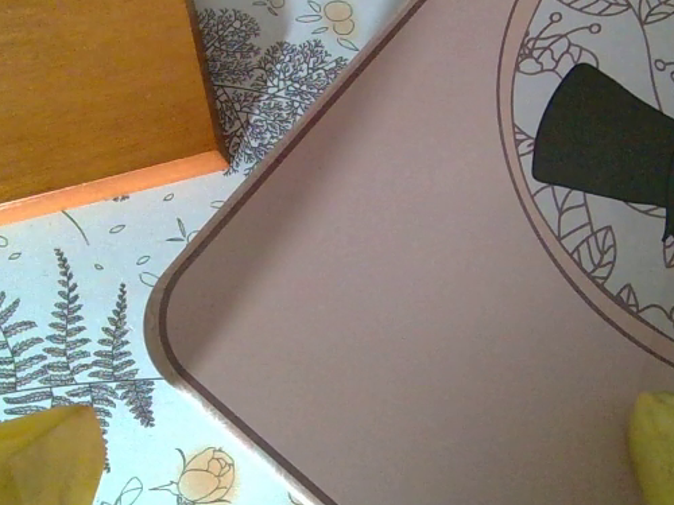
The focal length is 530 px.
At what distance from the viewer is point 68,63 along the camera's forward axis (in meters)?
0.187

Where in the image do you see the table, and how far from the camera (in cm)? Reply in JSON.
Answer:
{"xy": [66, 317], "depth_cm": 18.7}

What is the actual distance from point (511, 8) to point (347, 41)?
0.333 feet

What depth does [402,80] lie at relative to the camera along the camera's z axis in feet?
0.360

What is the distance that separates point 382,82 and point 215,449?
0.131m

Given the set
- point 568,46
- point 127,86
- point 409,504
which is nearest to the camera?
point 409,504

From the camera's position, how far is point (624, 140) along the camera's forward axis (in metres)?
0.104

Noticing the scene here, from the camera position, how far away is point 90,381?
0.598 ft

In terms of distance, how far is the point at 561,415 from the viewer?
0.093 metres

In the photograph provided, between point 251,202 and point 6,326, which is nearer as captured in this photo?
point 251,202

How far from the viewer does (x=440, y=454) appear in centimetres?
9.1

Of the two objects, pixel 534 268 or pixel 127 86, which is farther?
pixel 127 86

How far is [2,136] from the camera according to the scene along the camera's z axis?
0.183m

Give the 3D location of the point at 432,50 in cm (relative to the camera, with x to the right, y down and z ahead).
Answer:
(2.1, -4.4, 11.1)

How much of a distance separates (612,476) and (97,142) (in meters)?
0.176

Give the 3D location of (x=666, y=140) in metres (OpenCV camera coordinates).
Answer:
(0.068, -0.023, 0.104)

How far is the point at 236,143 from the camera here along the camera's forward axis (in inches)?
7.76

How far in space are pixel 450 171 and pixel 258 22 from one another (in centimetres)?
13.9
